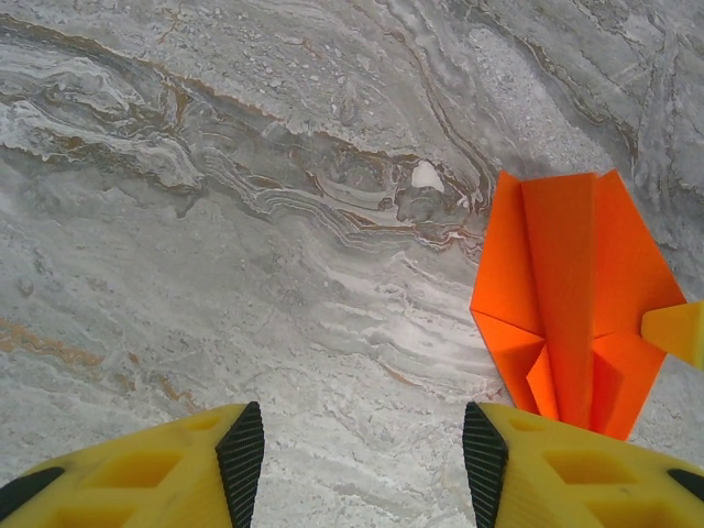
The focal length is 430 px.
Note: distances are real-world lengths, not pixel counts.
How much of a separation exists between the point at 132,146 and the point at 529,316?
228 mm

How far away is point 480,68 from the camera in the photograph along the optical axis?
285 mm

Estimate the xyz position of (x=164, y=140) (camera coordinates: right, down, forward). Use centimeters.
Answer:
(-8.8, -5.6, 19.5)

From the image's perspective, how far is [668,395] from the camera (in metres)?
0.293

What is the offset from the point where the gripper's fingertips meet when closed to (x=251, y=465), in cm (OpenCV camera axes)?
(-2.2, 0.5, -0.7)

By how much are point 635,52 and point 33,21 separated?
0.425 metres

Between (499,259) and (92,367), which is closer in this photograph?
(92,367)

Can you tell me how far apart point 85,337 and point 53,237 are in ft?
0.138

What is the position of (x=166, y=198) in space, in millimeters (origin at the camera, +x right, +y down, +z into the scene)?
(-84, -29, 190)

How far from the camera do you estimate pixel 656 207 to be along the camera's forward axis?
332mm

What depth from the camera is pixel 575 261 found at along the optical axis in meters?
0.236

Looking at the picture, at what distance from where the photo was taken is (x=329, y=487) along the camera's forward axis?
192 mm

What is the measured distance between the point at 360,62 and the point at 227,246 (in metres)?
0.135

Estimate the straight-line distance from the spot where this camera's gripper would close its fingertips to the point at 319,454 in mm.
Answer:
114

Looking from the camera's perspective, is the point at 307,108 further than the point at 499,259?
No

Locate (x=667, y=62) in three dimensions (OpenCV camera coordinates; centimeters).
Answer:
(27.7, -18.1, 38.2)

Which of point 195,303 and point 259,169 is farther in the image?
point 259,169

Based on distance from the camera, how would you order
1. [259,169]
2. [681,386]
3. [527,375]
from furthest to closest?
[681,386]
[527,375]
[259,169]

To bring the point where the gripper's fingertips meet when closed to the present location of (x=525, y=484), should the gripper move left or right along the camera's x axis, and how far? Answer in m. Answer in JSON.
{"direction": "right", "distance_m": 0.023}

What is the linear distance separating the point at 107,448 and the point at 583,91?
1.215 ft

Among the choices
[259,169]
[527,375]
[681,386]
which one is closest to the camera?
[259,169]

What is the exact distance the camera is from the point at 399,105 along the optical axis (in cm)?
25.2

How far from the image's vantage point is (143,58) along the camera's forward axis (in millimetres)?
198

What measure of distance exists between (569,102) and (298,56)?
20.6cm

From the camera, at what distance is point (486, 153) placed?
27.2 cm

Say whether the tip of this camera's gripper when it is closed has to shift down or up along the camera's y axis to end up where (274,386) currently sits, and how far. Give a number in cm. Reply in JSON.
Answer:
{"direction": "down", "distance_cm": 1.9}

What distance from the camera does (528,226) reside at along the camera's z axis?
26.6cm
